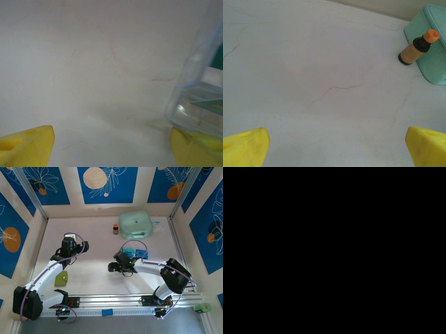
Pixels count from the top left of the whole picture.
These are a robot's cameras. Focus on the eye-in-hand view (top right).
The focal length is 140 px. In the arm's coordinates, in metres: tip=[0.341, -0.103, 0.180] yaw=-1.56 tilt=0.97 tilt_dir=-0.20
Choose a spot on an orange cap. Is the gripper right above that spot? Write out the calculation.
Orange cap: at (431, 36)
Spot straight below the gripper: (309, 147)
Gap right in the picture ≈ 0.241 m
Gap up in the picture ≈ 0.220 m
Picture right, in the arm's axes = (cos(yaw), sin(yaw)) = (cos(-1.56), sin(-1.56)) = (0.011, -1.000)
Picture up, in the arm's axes = (-sin(yaw), cos(yaw)) = (1.000, 0.011)
Move = gap right × picture right + gap up × picture up = 0.241 × (0.011, -1.000) + 0.220 × (1.000, 0.011) = (0.223, -0.239) m
New position = tip + move = (0.341, -0.103) + (0.223, -0.239) = (0.564, -0.342) m
Length of the move = √(0.223² + (-0.239)²) = 0.327 m
Lined up (within 0.02 m)? 0.327 ≥ 0.02, so no
